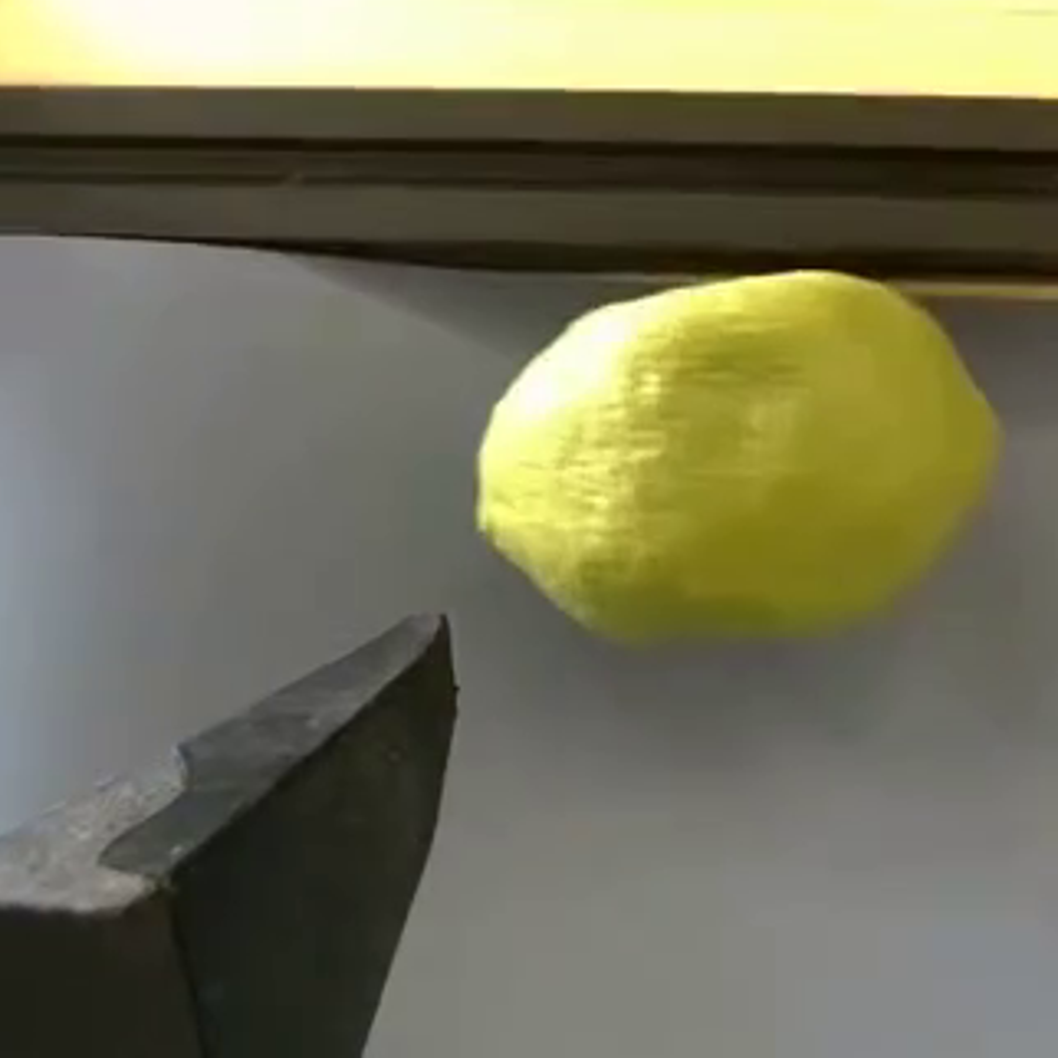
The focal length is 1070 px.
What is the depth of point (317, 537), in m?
0.157
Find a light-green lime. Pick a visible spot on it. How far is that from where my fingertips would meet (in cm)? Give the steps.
Where the fingertips would meet: pixel (778, 664), depth ≈ 11.0 cm
Light-green lime: pixel (740, 448), depth ≈ 11.1 cm
Ahead = object depth - fingertip depth = 11.1 - 11.0 = 0.1 cm
Right of the fingertips ≈ -0.4 cm
Down from the fingertips ≈ -2.2 cm
Total distance = √(ahead² + right² + down²) = √(0.1² + (-0.4)² + (-2.2)²) = 2.2 cm
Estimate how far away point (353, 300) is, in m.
0.158
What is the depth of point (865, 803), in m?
0.150
